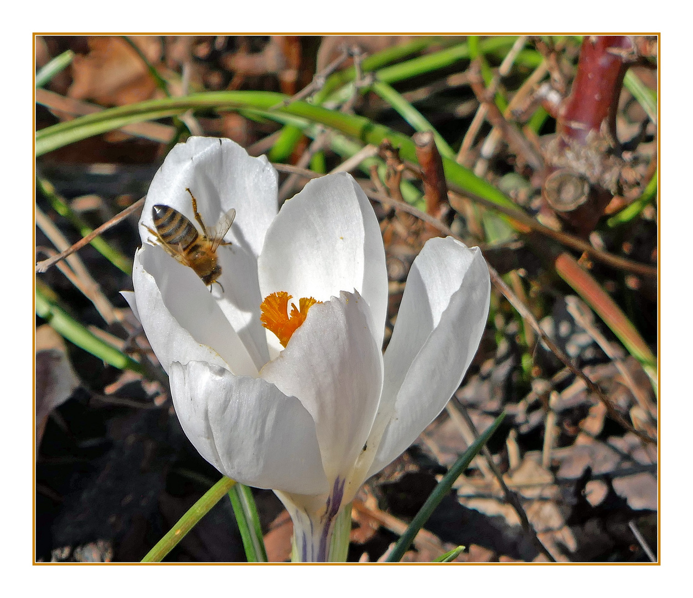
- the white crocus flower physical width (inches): 1.8
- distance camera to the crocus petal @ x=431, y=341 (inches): 4.6
